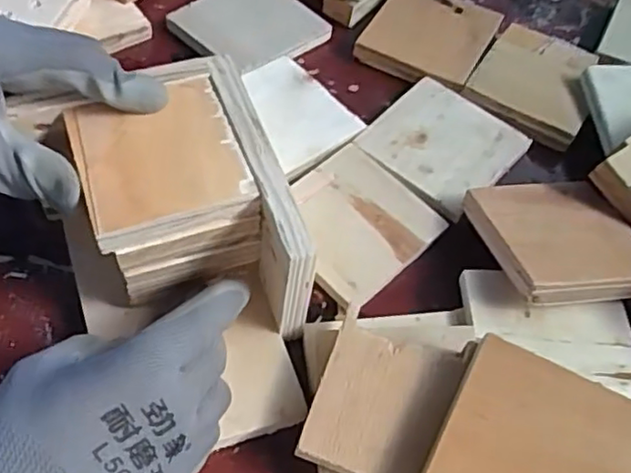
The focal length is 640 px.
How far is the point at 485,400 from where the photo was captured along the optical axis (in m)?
0.311

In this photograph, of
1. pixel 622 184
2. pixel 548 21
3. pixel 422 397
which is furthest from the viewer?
pixel 548 21

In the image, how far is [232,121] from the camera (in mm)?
347

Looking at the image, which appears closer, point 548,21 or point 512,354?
point 512,354

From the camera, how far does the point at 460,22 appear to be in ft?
1.731

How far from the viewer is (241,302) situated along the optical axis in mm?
327

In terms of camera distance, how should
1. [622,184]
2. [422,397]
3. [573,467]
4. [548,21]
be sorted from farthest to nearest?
[548,21]
[622,184]
[422,397]
[573,467]

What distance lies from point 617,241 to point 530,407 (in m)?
0.137

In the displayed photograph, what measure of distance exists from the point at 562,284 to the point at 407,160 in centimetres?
14.0

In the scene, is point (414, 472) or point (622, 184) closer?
point (414, 472)

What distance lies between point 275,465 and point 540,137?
0.297 m

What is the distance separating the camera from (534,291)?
0.363 meters

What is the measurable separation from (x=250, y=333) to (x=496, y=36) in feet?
1.050

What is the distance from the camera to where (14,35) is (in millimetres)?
324

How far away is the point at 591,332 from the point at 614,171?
0.334ft

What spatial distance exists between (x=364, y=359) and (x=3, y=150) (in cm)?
21.5

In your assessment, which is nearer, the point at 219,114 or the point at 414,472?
the point at 414,472

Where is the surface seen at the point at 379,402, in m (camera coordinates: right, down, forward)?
(0.033, 0.085, 0.327)

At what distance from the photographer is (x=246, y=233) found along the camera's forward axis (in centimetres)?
34.2

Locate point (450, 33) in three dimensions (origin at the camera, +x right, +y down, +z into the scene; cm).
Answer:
(10.2, -15.3, 51.9)

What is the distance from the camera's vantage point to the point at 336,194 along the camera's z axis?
1.413 ft

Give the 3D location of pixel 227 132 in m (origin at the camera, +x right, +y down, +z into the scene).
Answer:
(-0.047, -0.054, 0.342)

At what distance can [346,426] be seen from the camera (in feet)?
1.046
